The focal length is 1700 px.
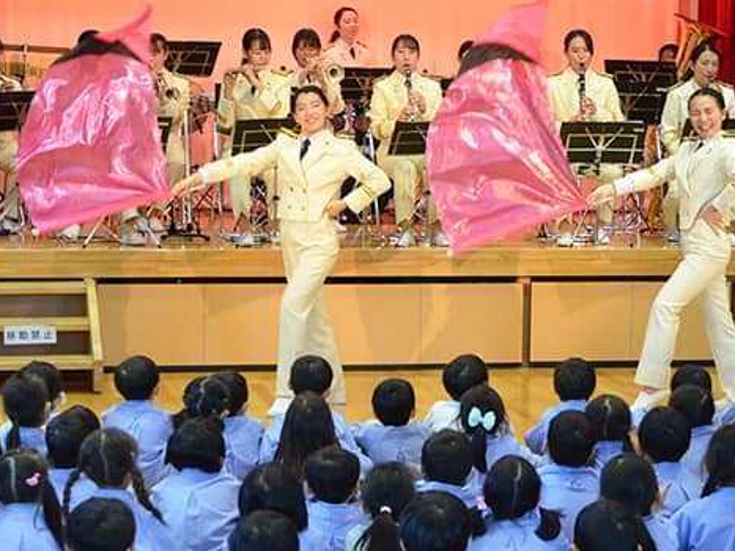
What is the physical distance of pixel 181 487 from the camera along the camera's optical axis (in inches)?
216

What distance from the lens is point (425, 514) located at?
426 centimetres

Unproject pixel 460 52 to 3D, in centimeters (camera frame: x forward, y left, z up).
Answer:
(1227, -67, 160)

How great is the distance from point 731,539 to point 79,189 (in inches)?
160

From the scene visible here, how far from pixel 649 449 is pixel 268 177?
5981 millimetres

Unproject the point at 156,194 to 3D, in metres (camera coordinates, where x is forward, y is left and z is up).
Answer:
(8.05, 1.00, 0.39)

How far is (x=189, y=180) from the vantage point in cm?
828

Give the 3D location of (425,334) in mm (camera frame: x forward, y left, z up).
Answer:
(9851, -337, -342)

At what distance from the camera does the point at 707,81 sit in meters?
11.1

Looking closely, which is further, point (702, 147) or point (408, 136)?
point (408, 136)

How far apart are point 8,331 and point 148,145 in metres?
1.62

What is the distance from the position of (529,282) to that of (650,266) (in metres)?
0.73

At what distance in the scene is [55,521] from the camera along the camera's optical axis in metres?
4.92

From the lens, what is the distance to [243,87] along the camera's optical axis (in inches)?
446

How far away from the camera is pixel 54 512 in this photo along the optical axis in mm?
4918

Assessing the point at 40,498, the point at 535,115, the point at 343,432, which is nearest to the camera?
the point at 40,498

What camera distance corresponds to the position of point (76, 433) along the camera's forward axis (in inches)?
214

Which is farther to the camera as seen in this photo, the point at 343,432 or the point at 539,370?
the point at 539,370

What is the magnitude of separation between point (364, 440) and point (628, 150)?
4.71m

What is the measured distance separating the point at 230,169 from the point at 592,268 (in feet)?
8.26

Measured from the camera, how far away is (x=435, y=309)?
9.84 m

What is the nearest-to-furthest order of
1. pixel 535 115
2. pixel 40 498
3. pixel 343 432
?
pixel 40 498, pixel 343 432, pixel 535 115

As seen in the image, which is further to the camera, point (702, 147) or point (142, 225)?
point (142, 225)
